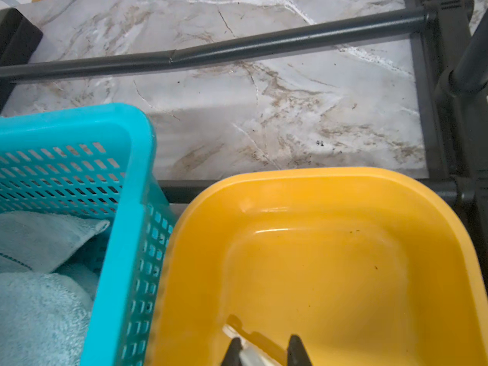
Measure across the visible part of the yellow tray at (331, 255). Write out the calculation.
Physical size ≈ 16.0 cm
Opposite edges: (157, 301), (487, 301)
Apparent size = 487 − 157 = 330 px
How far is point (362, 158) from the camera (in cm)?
22.0
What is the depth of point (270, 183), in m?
0.162
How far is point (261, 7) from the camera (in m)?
0.318
